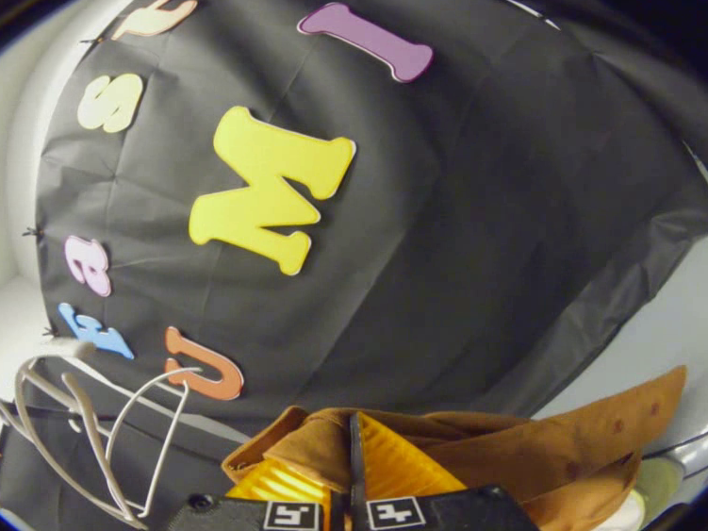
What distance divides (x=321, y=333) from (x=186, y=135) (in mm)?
643

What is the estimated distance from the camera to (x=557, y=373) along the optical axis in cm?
91.8

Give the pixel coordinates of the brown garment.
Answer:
[560, 449]

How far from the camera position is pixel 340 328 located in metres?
0.753

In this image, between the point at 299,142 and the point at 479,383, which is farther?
the point at 479,383

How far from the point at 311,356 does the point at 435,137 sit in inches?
27.19

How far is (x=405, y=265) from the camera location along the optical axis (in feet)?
2.296

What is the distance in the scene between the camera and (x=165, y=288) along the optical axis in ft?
2.178

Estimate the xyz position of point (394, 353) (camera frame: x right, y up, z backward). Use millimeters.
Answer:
(117, -278, -816)

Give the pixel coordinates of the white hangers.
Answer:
(91, 423)

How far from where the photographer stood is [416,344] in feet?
2.669

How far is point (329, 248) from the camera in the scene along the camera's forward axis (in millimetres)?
659

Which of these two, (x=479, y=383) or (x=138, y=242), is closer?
(x=138, y=242)

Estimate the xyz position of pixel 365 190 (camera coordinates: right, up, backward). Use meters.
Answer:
(0.024, 0.176, -0.605)

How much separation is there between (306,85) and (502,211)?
536 mm

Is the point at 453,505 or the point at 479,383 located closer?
the point at 453,505

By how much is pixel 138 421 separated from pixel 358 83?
1267 mm

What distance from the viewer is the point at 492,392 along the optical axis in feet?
3.289

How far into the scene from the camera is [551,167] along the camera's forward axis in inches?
23.44
